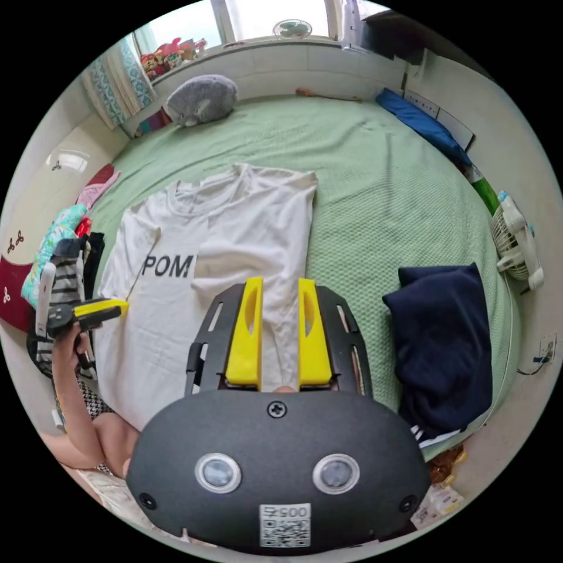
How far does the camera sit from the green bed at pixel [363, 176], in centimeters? 26.2
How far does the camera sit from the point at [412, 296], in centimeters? 15.0
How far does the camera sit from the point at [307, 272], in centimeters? 21.0
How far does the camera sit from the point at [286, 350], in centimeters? 18.0
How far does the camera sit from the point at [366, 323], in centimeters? 18.4
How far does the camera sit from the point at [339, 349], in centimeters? 7.0
